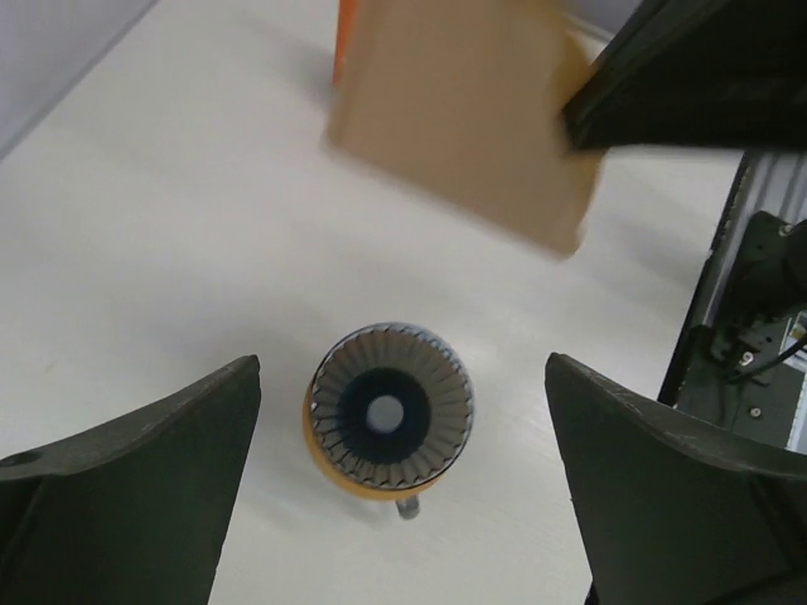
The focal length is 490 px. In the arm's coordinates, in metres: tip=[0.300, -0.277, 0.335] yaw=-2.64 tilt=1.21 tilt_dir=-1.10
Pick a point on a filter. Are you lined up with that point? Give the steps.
Filter: at (387, 412)
Going straight down, the gripper lands at: (379, 428)
Offset right in the image ≈ 0.006 m
Offset up in the image ≈ 0.011 m
Image right, in the arm's axes = (cos(yaw), sin(yaw)) = (cos(-2.64), sin(-2.64)) = (-0.877, -0.481)
Image up, in the arm's axes = (-sin(yaw), cos(yaw)) = (0.481, -0.877)
Move = offset right * image right + offset up * image up = 0.006 * (-0.877, -0.481) + 0.011 * (0.481, -0.877) = (0.000, -0.013) m
Goal = tip + move = (0.300, -0.277) + (0.000, -0.013) = (0.300, -0.290) m
Distance to move = sqrt(0.000^2 + (-0.013)^2) = 0.013 m
Lined up (within 0.02 m)? 0.013 < 0.02, so yes
